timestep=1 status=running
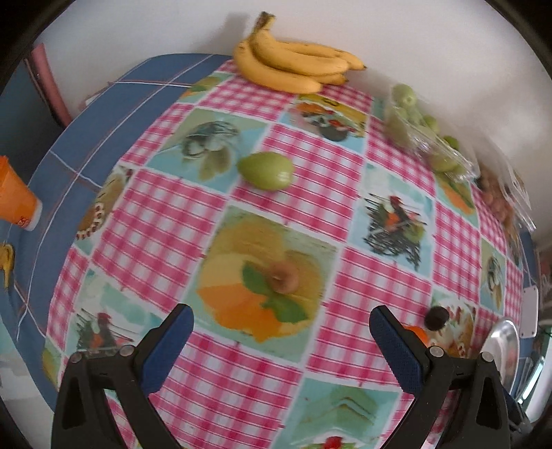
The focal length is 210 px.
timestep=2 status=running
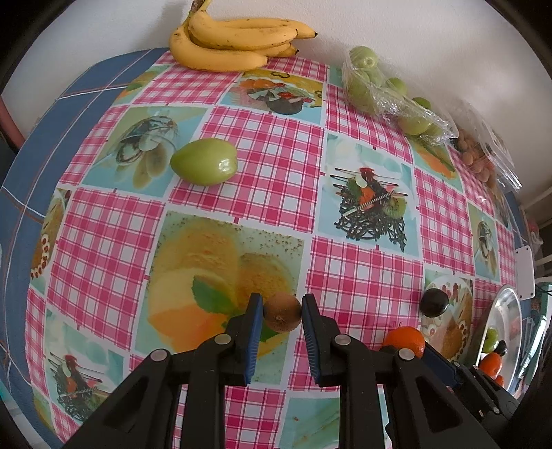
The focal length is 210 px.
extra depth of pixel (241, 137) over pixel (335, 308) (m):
0.029
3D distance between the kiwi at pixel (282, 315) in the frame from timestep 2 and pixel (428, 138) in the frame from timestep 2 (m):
0.301
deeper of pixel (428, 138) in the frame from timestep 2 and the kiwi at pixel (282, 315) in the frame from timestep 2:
pixel (428, 138) in the frame from timestep 2
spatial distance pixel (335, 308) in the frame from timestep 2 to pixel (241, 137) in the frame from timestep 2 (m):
0.173
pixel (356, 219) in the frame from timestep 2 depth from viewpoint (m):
0.180
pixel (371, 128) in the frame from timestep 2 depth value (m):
0.219
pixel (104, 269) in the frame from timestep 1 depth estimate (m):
0.162
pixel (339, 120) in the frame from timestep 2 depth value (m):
0.212
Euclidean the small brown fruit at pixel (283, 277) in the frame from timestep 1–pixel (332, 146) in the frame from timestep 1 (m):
0.177
